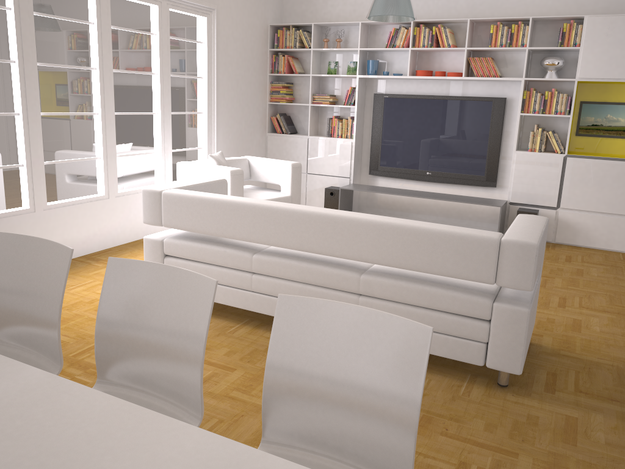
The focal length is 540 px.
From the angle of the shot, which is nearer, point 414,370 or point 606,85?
point 414,370

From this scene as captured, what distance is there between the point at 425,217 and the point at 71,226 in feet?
14.2

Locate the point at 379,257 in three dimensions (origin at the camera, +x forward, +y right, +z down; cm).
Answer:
(309, 38, 20)

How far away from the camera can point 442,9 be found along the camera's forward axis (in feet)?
21.9

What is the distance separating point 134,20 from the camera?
17.4ft

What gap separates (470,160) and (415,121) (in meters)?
0.85

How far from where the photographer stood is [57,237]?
4784 mm

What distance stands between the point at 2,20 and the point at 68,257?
307 centimetres

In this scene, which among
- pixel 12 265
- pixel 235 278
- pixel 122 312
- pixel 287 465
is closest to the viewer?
pixel 287 465

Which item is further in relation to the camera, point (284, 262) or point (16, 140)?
point (16, 140)

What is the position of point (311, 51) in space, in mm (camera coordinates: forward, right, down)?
(7153, -12, -2267)

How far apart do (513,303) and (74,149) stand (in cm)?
395

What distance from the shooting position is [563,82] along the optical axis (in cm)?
615

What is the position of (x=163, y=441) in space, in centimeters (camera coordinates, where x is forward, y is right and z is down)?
(125, -34, 50)

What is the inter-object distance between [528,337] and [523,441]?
0.67 meters

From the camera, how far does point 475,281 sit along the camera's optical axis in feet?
9.45

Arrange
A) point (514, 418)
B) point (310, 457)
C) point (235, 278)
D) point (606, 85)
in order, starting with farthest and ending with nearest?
1. point (606, 85)
2. point (235, 278)
3. point (514, 418)
4. point (310, 457)

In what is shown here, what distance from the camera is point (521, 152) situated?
245 inches

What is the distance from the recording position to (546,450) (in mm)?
2445

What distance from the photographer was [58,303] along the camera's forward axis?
2.01 meters

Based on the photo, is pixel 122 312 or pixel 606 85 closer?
pixel 122 312

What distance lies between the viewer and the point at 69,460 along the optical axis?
1170mm

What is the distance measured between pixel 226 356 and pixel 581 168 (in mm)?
4639
